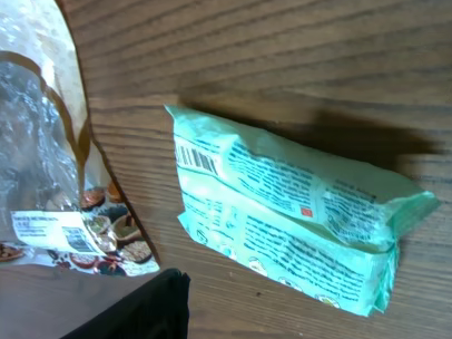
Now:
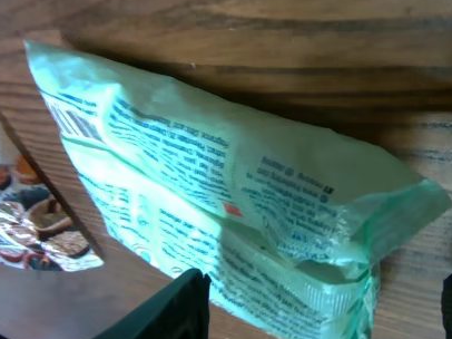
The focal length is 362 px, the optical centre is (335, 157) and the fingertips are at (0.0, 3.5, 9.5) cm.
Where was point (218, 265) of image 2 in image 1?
[287, 252]
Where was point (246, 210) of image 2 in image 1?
[317, 212]
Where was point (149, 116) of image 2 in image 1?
[260, 155]
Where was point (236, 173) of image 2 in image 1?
[318, 188]
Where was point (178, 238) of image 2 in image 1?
[260, 234]
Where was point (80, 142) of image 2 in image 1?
[192, 170]
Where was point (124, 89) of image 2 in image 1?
[241, 138]
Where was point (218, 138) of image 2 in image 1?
[307, 168]
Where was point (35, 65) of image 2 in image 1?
[177, 121]
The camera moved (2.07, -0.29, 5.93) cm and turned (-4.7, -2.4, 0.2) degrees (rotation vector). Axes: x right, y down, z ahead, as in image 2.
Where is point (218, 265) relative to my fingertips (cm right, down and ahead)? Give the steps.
In image 1: (287, 252)
Lens distortion: small
Corrected for the turn = (287, 252) rotated by (4.7, 2.4, -0.2) degrees = (303, 221)
Parallax in x = 303 − 218 = 85 px
Pixels from centre = 303 − 335 = -32 px
Depth = (focal length × move right − pixels from centre × move ahead) ÷ parallax = (362 × 2.07 − (-32) × 5.93) ÷ 85 = (749.34 − (-189.76)) ÷ 85 = 939.1 ÷ 85 = 11.0 cm
Right of the camera = (x − centre x) × depth ÷ focal length = (218 − 335) × 11.0 ÷ 362 = -3.6 cm
Down from the camera = (y − centre y) × depth ÷ focal length = (265 − 157) × 11.0 ÷ 362 = 3.3 cm
From the fingertips = (right, down, depth) − fingertips = (-3.6, 3.3, 11.0) − (0.0, 3.5, 9.5) = (-3.6, -0.2, 1.5) cm
Is that point where the fingertips would close? maybe
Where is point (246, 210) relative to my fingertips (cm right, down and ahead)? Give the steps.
In image 1: (317, 212)
Lens distortion: small
Corrected for the turn = (317, 212) rotated by (4.7, 2.4, -0.2) degrees = (332, 182)
Parallax in x = 332 − 246 = 86 px
Pixels from centre = 332 − 335 = -3 px
Depth = (focal length × move right − pixels from centre × move ahead) ÷ parallax = (362 × 2.07 − (-3) × 5.93) ÷ 86 = (749.34 − (-17.79)) ÷ 86 = 767.13 ÷ 86 = 8.9 cm
Right of the camera = (x − centre x) × depth ÷ focal length = (246 − 335) × 8.9 ÷ 362 = -2.2 cm
Down from the camera = (y − centre y) × depth ÷ focal length = (210 − 157) × 8.9 ÷ 362 = 1.3 cm
From the fingertips = (right, down, depth) − fingertips = (-2.2, 1.3, 8.9) − (0.0, 3.5, 9.5) = (-2.2, -2.2, -0.6) cm
Is that point where the fingertips would close? no
